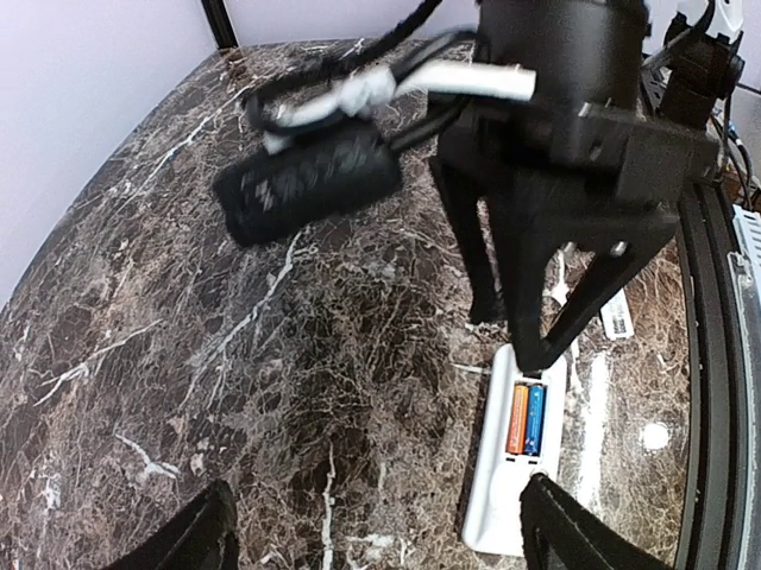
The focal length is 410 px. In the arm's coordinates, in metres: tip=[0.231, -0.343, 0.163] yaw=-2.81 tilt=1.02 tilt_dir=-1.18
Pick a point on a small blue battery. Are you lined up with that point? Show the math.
Small blue battery: pixel (535, 418)
Going straight down, the gripper lands at: (406, 517)
Error right in the picture ~ 0.081 m
Error up in the picture ~ 0.050 m
Picture right, in the arm's axes = (cos(yaw), sin(yaw)) = (cos(-2.81), sin(-2.81)) = (-0.946, -0.326)
Picture up, in the arm's axes = (-sin(yaw), cos(yaw)) = (0.326, -0.946)
Move = error right * picture right + error up * picture up = 0.081 * (-0.946, -0.326) + 0.050 * (0.326, -0.946) = (-0.060, -0.074) m
Target = tip + move = (0.231, -0.343) + (-0.060, -0.074) = (0.171, -0.417) m
Length of the move = sqrt((-0.060)**2 + (-0.074)**2) = 0.095 m
Lined up (within 0.02 m)? 0.095 >= 0.02, so no
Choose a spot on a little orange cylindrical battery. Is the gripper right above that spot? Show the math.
Little orange cylindrical battery: pixel (516, 434)
Going straight down, the gripper lands at: (406, 517)
Error right in the picture ~ 0.069 m
Error up in the picture ~ 0.043 m
Picture right, in the arm's axes = (cos(yaw), sin(yaw)) = (cos(-2.81), sin(-2.81)) = (-0.946, -0.326)
Picture up, in the arm's axes = (-sin(yaw), cos(yaw)) = (0.326, -0.946)
Move = error right * picture right + error up * picture up = 0.069 * (-0.946, -0.326) + 0.043 * (0.326, -0.946) = (-0.051, -0.063) m
Target = tip + move = (0.231, -0.343) + (-0.051, -0.063) = (0.180, -0.406) m
Length of the move = sqrt((-0.051)**2 + (-0.063)**2) = 0.081 m
Lined up (within 0.02 m)? 0.081 >= 0.02, so no
